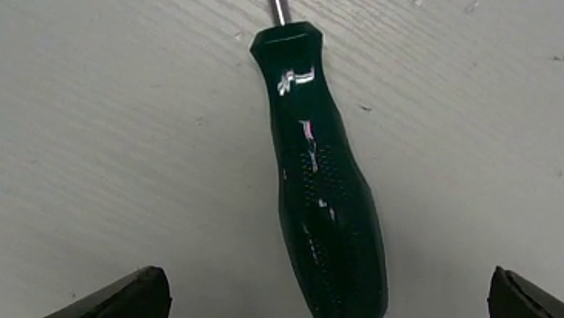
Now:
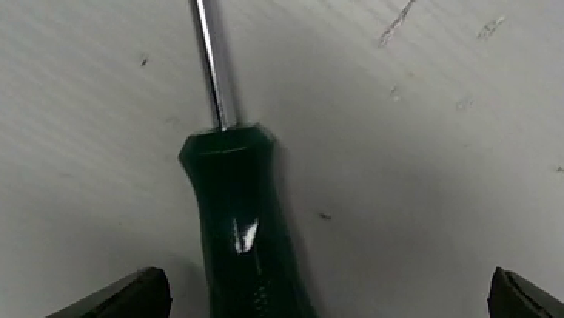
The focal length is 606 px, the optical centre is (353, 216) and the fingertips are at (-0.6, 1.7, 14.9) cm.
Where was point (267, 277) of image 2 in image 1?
[325, 141]
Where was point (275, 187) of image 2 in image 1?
[325, 78]
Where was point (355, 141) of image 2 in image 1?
[385, 42]
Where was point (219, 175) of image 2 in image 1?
[281, 60]
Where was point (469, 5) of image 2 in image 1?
out of view
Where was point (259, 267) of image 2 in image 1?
[318, 133]
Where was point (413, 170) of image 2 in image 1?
[435, 65]
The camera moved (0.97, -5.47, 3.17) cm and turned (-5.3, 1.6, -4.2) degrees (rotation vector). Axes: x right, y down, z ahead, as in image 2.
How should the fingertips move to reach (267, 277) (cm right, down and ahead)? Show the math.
In image 1: (325, 141)
Lens distortion: small
Corrected for the turn = (325, 141) rotated by (5.3, -1.6, 4.2) degrees = (315, 81)
Shift in y = 81 - 277 = -196 px
Pixels from centre = 81 - 216 = -135 px
Depth = (focal length * move down - pixels from centre * move ahead) / shift = (606 * (-5.47) - (-135) * 3.17) / (-196) = (-3314.82 - (-427.95)) / (-196) = -2886.87 / (-196) = 14.7 cm
Right of the camera = (x - centre x) * depth / focal length = (267 - 353) * 14.7 / 606 = -2.1 cm
Down from the camera = (y - centre y) * depth / focal length = (277 - 216) * 14.7 / 606 = 1.5 cm
Offset = (right, down, depth) - fingertips = (-2.1, 1.5, 14.7) - (-0.6, 1.7, 14.9) = (-1.5, -0.2, -0.2) cm
Between the fingers? yes
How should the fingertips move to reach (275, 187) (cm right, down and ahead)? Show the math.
In image 1: (325, 78)
Lens distortion: small
Corrected for the turn = (325, 78) rotated by (5.3, -1.6, 4.2) degrees = (320, 15)
Shift in y = 15 - 187 = -172 px
Pixels from centre = 15 - 216 = -201 px
Depth = (focal length * move down - pixels from centre * move ahead) / shift = (606 * (-5.47) - (-201) * 3.17) / (-172) = (-3314.82 - (-637.17)) / (-172) = -2677.65 / (-172) = 15.6 cm
Right of the camera = (x - centre x) * depth / focal length = (275 - 353) * 15.6 / 606 = -2.0 cm
Down from the camera = (y - centre y) * depth / focal length = (187 - 216) * 15.6 / 606 = -0.7 cm
Offset = (right, down, depth) - fingertips = (-2.0, -0.7, 15.6) - (-0.6, 1.7, 14.9) = (-1.4, -2.4, 0.7) cm
Between the fingers? no
